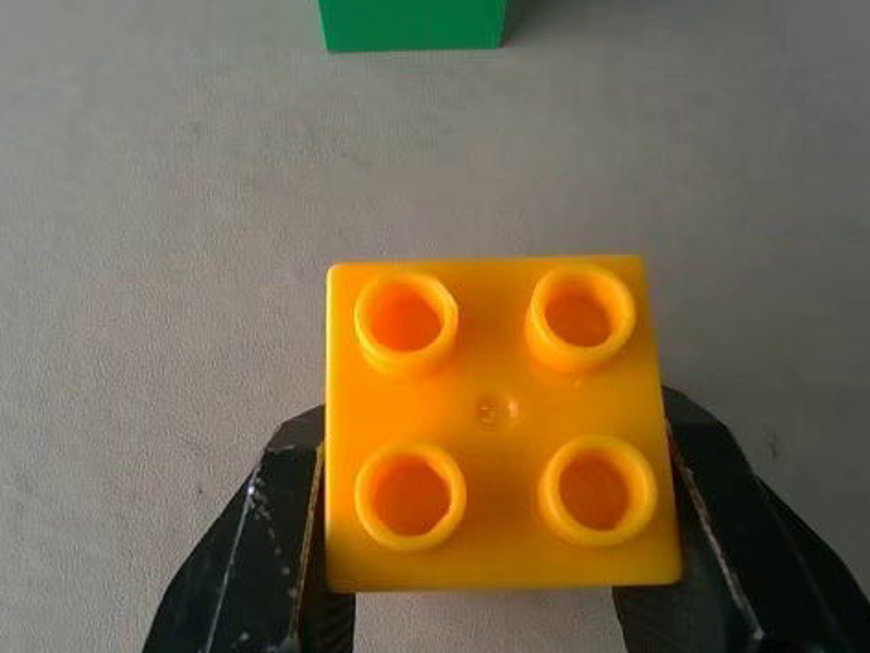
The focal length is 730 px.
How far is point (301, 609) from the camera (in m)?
0.063
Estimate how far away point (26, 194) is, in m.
0.134
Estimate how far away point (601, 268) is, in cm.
7.3
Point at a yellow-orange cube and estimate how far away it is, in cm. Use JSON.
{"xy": [500, 451], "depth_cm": 7.0}
